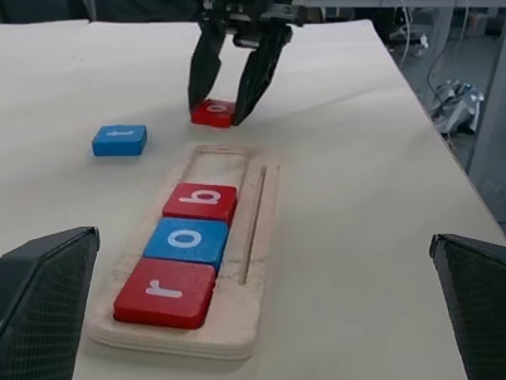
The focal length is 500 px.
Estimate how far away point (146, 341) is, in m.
0.16
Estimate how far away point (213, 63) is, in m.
0.35
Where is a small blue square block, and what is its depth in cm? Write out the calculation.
Pixel: (186, 239)
Edge pixels: (152, 233), (223, 246)
Apparent size = √((223 - 152)² + (246 - 233)²) = 72 px
True size ≈ 3.1 cm
Distance = focal length × true size / apparent size = 500 × 3.1 / 72 = 21.5 cm
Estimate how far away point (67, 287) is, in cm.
8.5
